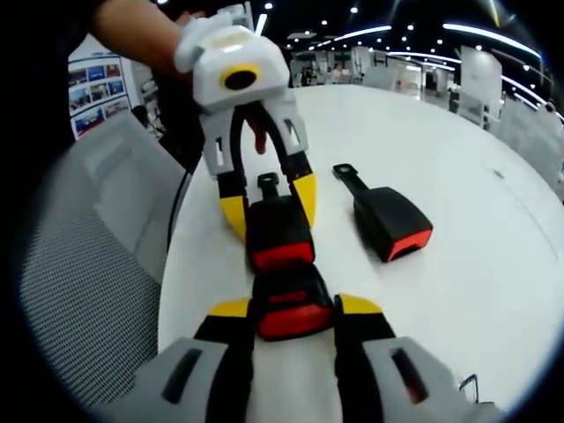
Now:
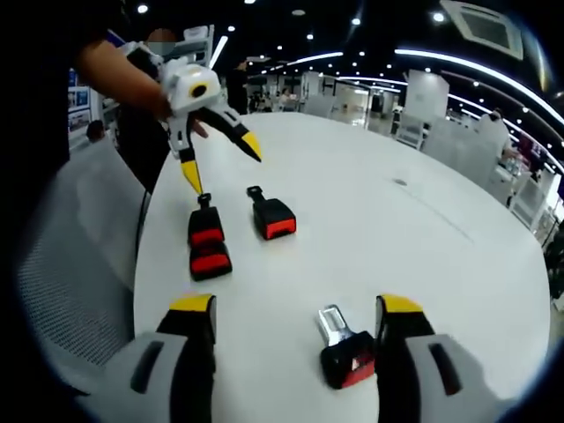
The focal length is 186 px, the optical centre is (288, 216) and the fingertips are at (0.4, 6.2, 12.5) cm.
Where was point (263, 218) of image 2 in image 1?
[380, 222]
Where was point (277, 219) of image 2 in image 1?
[406, 230]
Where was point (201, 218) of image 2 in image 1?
[269, 219]
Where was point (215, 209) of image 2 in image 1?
[292, 200]
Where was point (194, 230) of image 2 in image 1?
[258, 244]
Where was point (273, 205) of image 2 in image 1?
[389, 200]
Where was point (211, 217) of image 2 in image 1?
[288, 215]
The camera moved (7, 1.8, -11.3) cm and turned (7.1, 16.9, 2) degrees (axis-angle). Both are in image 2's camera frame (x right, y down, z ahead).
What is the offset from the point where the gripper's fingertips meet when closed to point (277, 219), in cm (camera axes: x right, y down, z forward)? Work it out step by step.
In image 1: (406, 230)
Lens distortion: too large to triangulate
Depth ≈ 25.2 cm
Right of the camera = (x − centre x) × depth ÷ focal length = (277 − 288) × 25.2 ÷ 186 = -1.5 cm
Down from the camera = (y − centre y) × depth ÷ focal length = (219 − 216) × 25.2 ÷ 186 = 0.4 cm
From the fingertips = (right, down, depth) − fingertips = (-1.5, 0.4, 25.2) − (0.4, 6.2, 12.5) = (-1.9, -5.8, 12.7) cm
Between the fingers? no
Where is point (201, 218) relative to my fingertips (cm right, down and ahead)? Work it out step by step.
In image 1: (269, 219)
Lens distortion: small
Corrected for the turn = (269, 219) rotated by (-7.1, -16.9, -2) degrees = (210, 245)
Disparity in y = 245 − 218 = 27 px
Pixels from centre = 245 − 216 = 29 px
Depth = (focal length × move down − pixels from centre × move ahead) ÷ disparity = (186 × 1.8 − 29 × (-11.3)) ÷ 27 = (334.8 − (-327.7)) ÷ 27 = 662.5 ÷ 27 = 24.5 cm
Right of the camera ≈ -12.4 cm
Down from the camera ≈ 0.4 cm
From the fingertips = (right, down, depth) − fingertips = (-12.4, 0.4, 24.5) − (0.4, 6.2, 12.5) = (-12.8, -5.8, 12.0) cm
Between the fingers? no
